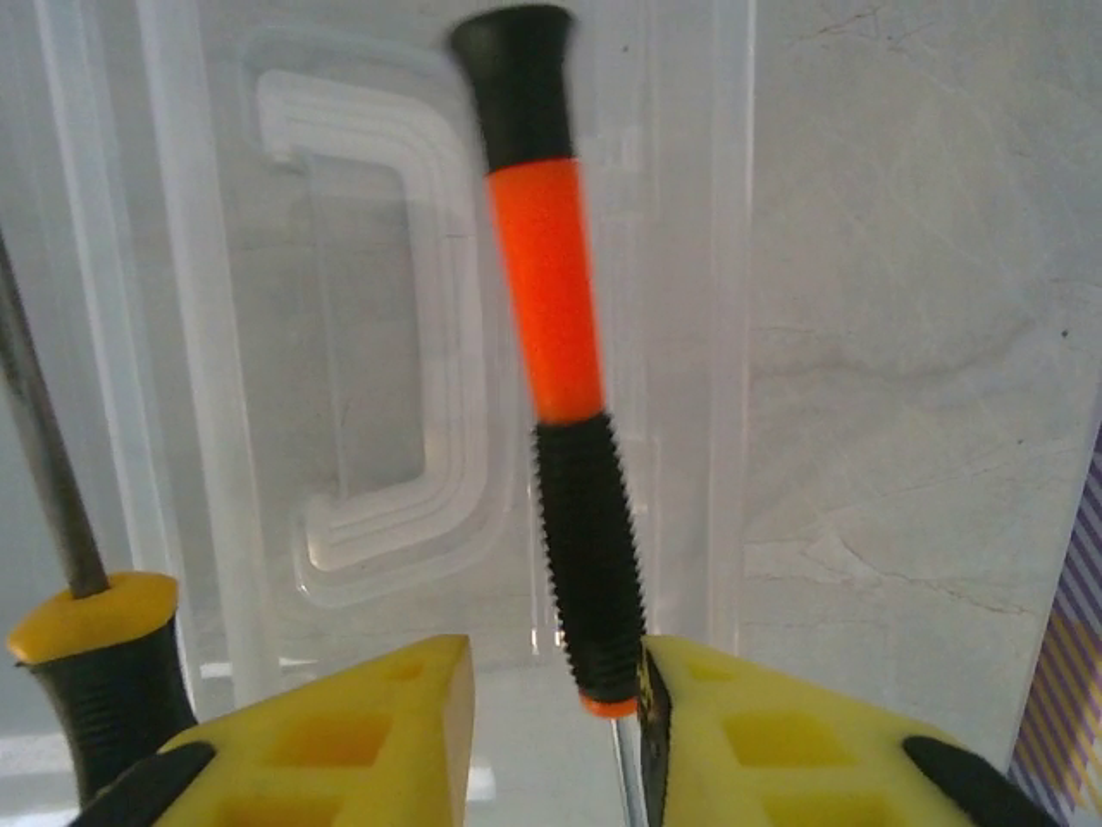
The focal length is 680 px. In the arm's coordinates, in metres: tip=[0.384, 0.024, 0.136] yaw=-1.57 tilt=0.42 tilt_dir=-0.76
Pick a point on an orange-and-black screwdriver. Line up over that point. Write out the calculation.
Orange-and-black screwdriver: pixel (551, 329)
Spot straight below the gripper: (544, 656)
Gap right in the image ~ 0.001 m
Gap up in the image ~ 0.047 m
Image right, in the arm's axes = (cos(yaw), sin(yaw)) = (cos(-1.57), sin(-1.57)) = (0.001, -1.000)
Image up, in the arm's axes = (-sin(yaw), cos(yaw)) = (1.000, 0.001)
Move = gap right * image right + gap up * image up = 0.001 * (0.001, -1.000) + 0.047 * (1.000, 0.001) = (0.047, -0.001) m
New position = tip + move = (0.384, 0.024) + (0.047, -0.001) = (0.431, 0.023) m
Distance to move = sqrt(0.047**2 + (-0.001)**2) = 0.047 m
Lined up before the move (within 0.02 m)? 0.047 >= 0.02, so no
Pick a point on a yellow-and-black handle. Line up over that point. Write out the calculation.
Yellow-and-black handle: pixel (95, 662)
Spot straight below the gripper: (544, 656)
Gap right in the image ~ -0.056 m
Gap up in the image ~ 0.009 m
Image right, in the arm's axes = (cos(yaw), sin(yaw)) = (cos(-1.57), sin(-1.57)) = (0.001, -1.000)
Image up, in the arm's axes = (-sin(yaw), cos(yaw)) = (1.000, 0.001)
Move = gap right * image right + gap up * image up = -0.056 * (0.001, -1.000) + 0.009 * (1.000, 0.001) = (0.009, 0.056) m
New position = tip + move = (0.384, 0.024) + (0.009, 0.056) = (0.393, 0.080) m
Distance to move = sqrt(0.009**2 + 0.056**2) = 0.057 m
Lined up before the move (within 0.02 m)? 0.057 >= 0.02, so no
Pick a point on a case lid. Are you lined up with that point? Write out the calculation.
Case lid: pixel (371, 345)
Spot straight below the gripper: (544, 656)
Gap right in the image ~ -0.018 m
Gap up in the image ~ 0.040 m
Image right, in the arm's axes = (cos(yaw), sin(yaw)) = (cos(-1.57), sin(-1.57)) = (0.001, -1.000)
Image up, in the arm's axes = (-sin(yaw), cos(yaw)) = (1.000, 0.001)
Move = gap right * image right + gap up * image up = -0.018 * (0.001, -1.000) + 0.040 * (1.000, 0.001) = (0.040, 0.018) m
New position = tip + move = (0.384, 0.024) + (0.040, 0.018) = (0.424, 0.042) m
Distance to move = sqrt(0.040**2 + 0.018**2) = 0.044 m
Lined up (within 0.02 m)? 0.044 >= 0.02, so no
